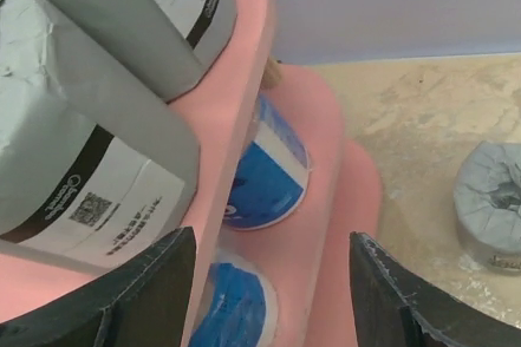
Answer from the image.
Reading the camera's view from left to right, is the gripper reached after the grey cylindrical roll at pixel [513, 189]?
[A] no [B] yes
[A]
To keep the grey paper-towel roll at pixel [47, 158] from colliding with the grey cylindrical roll at pixel [513, 189], which sideways direction in the image should it not be moved, left or right?
[A] left [B] right
[B]
Raising the minimum range of a depth filter until one of the grey cylindrical roll at pixel [513, 189] or the grey paper-towel roll at pixel [47, 158] is dropped, which goes first?
[A] the grey cylindrical roll [B] the grey paper-towel roll
[B]
